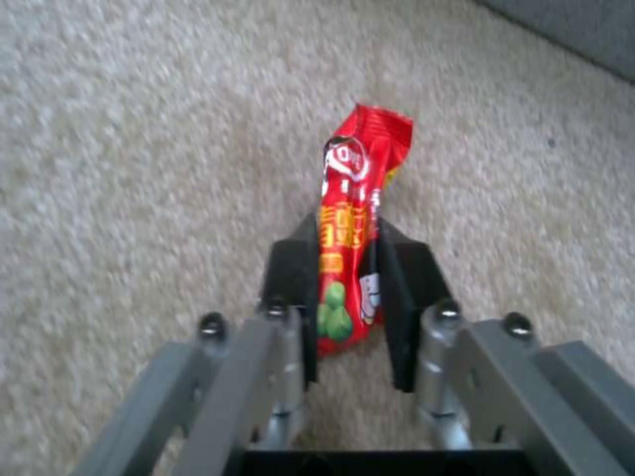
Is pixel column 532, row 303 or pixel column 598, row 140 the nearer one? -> Pixel column 532, row 303
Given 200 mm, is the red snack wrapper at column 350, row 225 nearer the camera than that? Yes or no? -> Yes
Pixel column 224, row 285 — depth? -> 122 mm
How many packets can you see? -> Just one
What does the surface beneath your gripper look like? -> It is beige with a fine, mottled, speckled texture like carpet.
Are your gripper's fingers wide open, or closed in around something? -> Closed in around something
